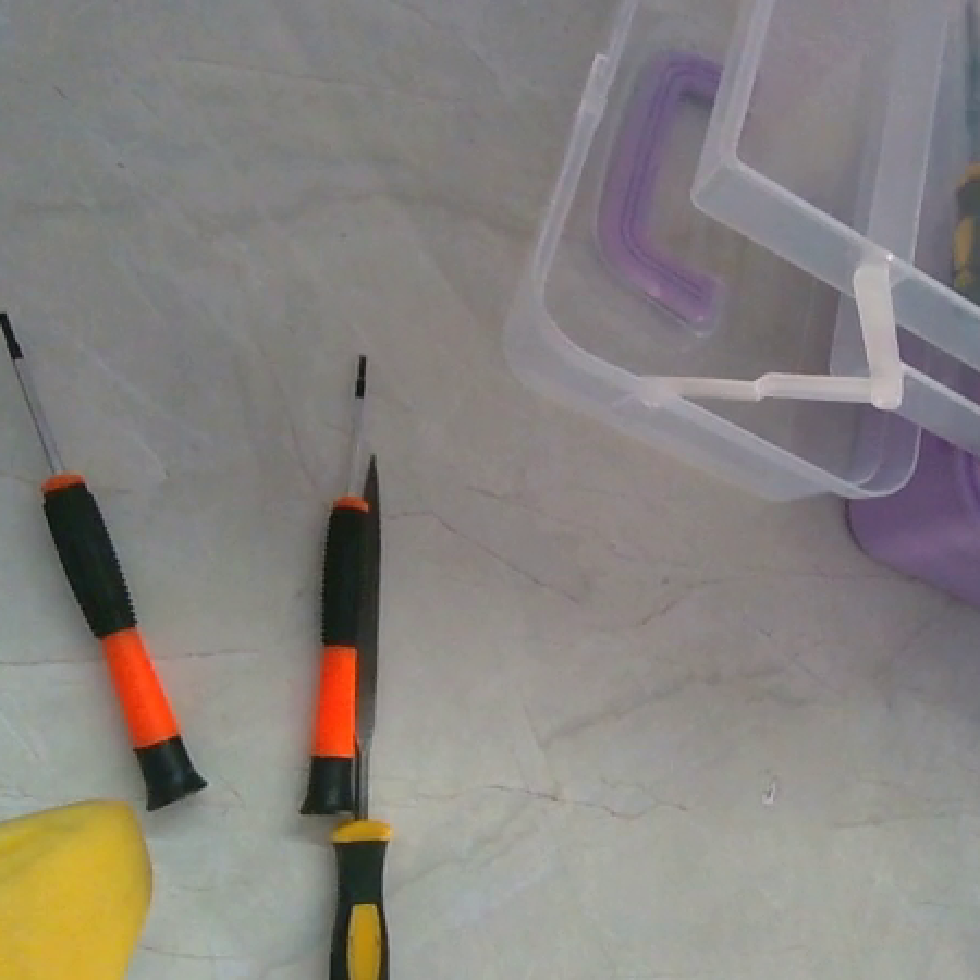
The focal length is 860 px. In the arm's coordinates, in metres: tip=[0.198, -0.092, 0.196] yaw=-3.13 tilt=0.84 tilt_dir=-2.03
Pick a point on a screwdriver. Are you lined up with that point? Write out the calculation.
Screwdriver: at (86, 549)
Spot straight below the gripper: (298, 799)
Gap right in the image ≈ -0.062 m
Gap up in the image ≈ 0.066 m
Image right, in the arm's axes = (cos(yaw), sin(yaw)) = (cos(-3.13), sin(-3.13)) = (-1.000, -0.012)
Image up, in the arm's axes = (-sin(yaw), cos(yaw)) = (0.012, -1.000)
Move = gap right × image right + gap up × image up = -0.062 × (-1.000, -0.012) + 0.066 × (0.012, -1.000) = (0.063, -0.065) m
Target = tip + move = (0.198, -0.092) + (0.063, -0.065) = (0.261, -0.157) m
Length of the move = √(0.063² + (-0.065)²) = 0.091 m
Lined up (within 0.02 m)? 0.091 ≥ 0.02, so no
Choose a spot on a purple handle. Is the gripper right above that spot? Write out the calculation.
Purple handle: at (680, 77)
Spot straight below the gripper: (298, 799)
Gap right in the image ≈ 0.139 m
Gap up in the image ≈ 0.302 m
Image right, in the arm's axes = (cos(yaw), sin(yaw)) = (cos(-3.13), sin(-3.13)) = (-1.000, -0.012)
Image up, in the arm's axes = (-sin(yaw), cos(yaw)) = (0.012, -1.000)
Move = gap right × image right + gap up × image up = 0.139 × (-1.000, -0.012) + 0.302 × (0.012, -1.000) = (-0.135, -0.304) m
Target = tip + move = (0.198, -0.092) + (-0.135, -0.304) = (0.063, -0.396) m
Length of the move = √((-0.135)² + (-0.304)²) = 0.333 m
Lined up (within 0.02 m)? 0.333 ≥ 0.02, so no
